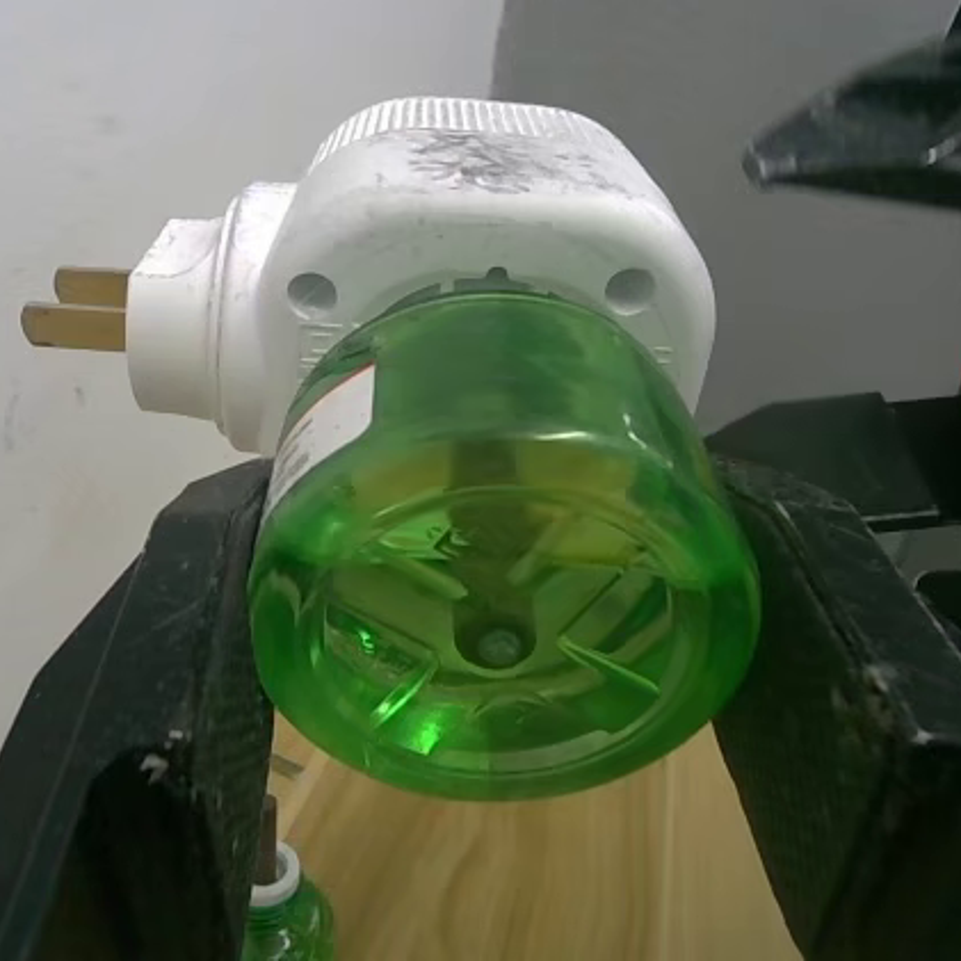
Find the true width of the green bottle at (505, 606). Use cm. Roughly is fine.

4 centimeters.

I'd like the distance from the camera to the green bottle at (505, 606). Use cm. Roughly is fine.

7 centimeters.

